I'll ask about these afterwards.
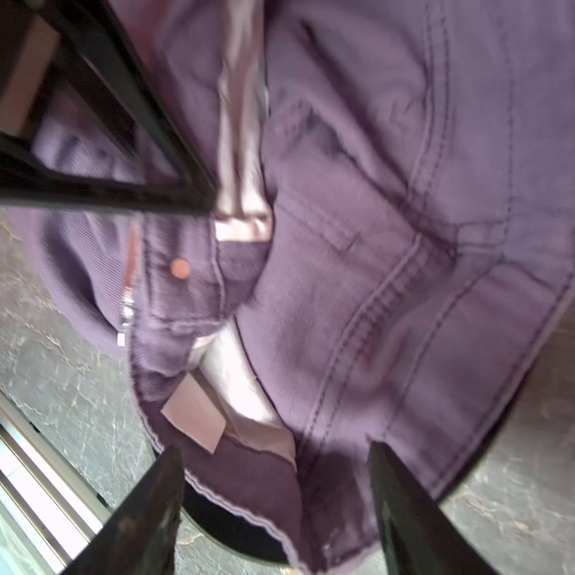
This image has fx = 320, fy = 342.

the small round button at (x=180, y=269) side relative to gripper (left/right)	Left
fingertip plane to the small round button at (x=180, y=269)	2.5 in
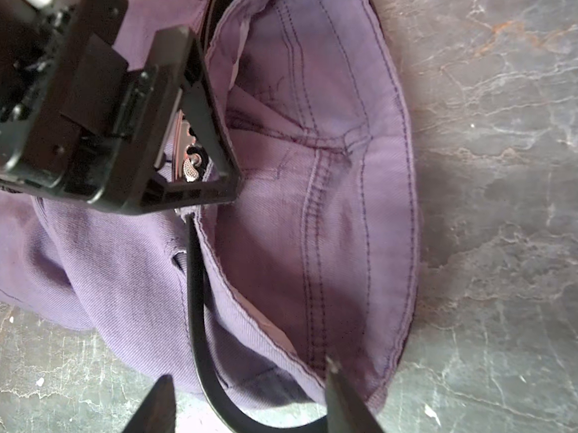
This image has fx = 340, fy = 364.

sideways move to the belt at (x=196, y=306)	Left by 1.1 in
